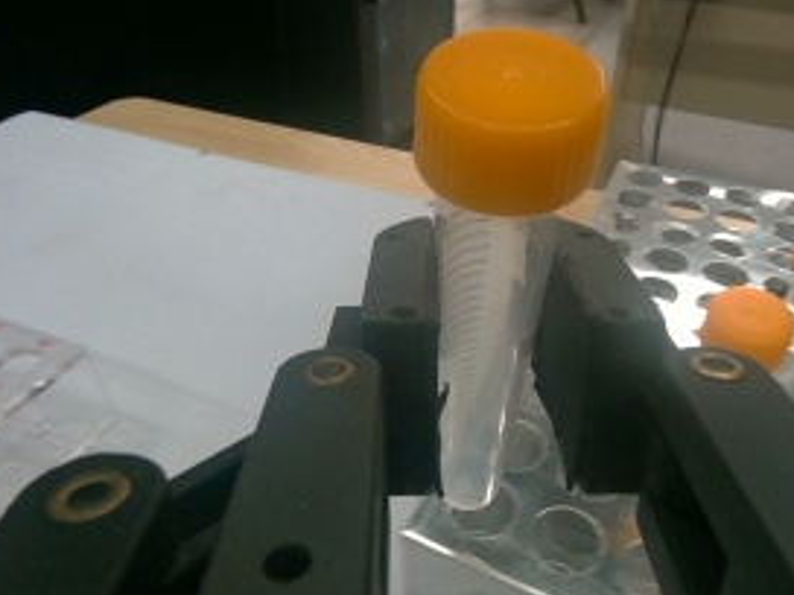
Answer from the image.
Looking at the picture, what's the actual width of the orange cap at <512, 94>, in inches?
0.7 in
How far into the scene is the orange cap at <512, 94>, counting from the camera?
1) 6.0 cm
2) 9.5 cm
1) 6.0 cm
